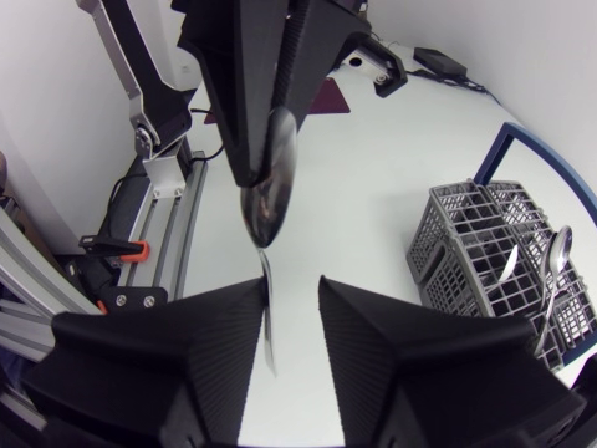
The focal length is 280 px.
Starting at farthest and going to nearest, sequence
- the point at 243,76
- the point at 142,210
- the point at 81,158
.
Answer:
the point at 81,158
the point at 142,210
the point at 243,76

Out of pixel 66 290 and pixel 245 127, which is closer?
pixel 245 127

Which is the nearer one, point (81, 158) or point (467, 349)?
point (467, 349)

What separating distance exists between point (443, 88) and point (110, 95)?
67.48 inches

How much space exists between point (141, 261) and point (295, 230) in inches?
8.43

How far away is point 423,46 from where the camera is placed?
43.19 inches

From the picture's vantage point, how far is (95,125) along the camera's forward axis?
1193mm

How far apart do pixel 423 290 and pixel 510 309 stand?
0.133 meters

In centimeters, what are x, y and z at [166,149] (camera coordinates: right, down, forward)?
(-19.4, -10.6, 37.1)

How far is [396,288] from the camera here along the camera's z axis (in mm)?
330

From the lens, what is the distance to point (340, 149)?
0.522m

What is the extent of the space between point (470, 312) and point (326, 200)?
0.904 feet

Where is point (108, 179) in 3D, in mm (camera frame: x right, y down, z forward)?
(-1114, -246, 1379)

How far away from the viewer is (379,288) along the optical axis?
332 millimetres

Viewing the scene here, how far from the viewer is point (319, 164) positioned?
1.619 ft

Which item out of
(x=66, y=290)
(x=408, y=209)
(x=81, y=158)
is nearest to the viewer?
(x=66, y=290)

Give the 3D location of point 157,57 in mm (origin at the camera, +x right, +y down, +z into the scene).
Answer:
(-1279, -1484, 1999)

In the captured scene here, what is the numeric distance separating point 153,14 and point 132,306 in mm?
2668

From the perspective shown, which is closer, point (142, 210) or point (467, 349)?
point (467, 349)

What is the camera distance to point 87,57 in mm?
999

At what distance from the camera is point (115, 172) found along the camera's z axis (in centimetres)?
143.8

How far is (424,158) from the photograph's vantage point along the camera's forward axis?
50.4cm

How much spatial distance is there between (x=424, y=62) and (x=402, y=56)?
13.6 centimetres
